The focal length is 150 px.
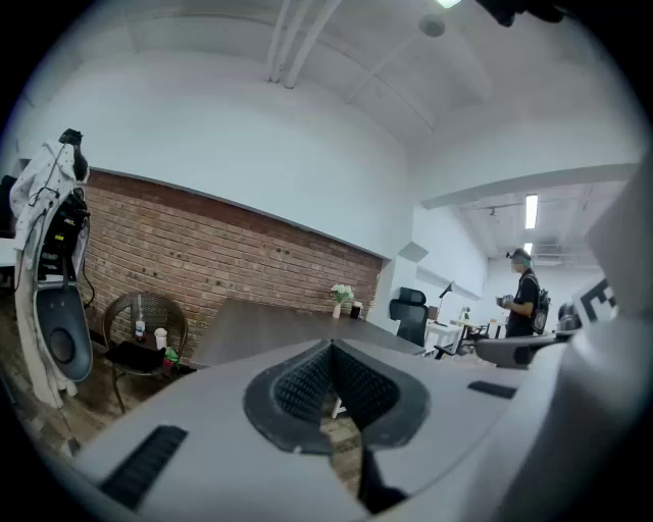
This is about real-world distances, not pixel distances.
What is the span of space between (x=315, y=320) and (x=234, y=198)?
1.025m

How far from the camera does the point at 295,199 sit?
1.118 metres

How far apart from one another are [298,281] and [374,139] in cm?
186.0

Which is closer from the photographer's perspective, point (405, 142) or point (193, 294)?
point (193, 294)

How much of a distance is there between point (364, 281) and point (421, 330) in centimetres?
83.2

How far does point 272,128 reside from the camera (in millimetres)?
1004

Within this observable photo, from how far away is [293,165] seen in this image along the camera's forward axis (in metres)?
1.101

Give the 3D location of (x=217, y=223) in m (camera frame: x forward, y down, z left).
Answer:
(0.982, -0.278, 0.820)

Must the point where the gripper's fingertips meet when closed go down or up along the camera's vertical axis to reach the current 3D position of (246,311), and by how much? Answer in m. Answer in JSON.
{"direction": "down", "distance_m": 0.253}

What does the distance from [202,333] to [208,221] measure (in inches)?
33.20

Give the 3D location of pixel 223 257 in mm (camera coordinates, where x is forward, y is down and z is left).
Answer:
(1007, -28, 770)

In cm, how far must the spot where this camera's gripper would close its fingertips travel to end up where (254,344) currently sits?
57.6

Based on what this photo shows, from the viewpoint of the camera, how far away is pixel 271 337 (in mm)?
618

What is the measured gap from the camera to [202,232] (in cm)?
93.1

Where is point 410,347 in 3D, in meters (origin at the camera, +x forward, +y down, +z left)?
(0.843, 0.549, -0.520)

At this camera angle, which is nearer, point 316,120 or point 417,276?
point 316,120

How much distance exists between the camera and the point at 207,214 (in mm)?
944

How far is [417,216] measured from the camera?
1.513 m

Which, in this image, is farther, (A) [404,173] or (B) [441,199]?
(A) [404,173]

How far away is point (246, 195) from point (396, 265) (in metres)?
1.519

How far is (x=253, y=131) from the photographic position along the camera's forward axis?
93.4 centimetres

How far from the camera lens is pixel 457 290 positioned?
2777 mm

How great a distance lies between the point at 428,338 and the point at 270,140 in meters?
3.384

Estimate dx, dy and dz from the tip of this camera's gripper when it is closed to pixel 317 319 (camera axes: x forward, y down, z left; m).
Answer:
(0.977, 0.375, 0.089)

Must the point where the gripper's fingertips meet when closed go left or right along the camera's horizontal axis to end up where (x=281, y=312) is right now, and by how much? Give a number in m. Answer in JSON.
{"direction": "left", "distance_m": 0.345}

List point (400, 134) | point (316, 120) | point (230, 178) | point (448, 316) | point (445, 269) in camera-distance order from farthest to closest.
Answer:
1. point (448, 316)
2. point (445, 269)
3. point (400, 134)
4. point (316, 120)
5. point (230, 178)

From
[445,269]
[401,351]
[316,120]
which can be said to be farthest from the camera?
[445,269]
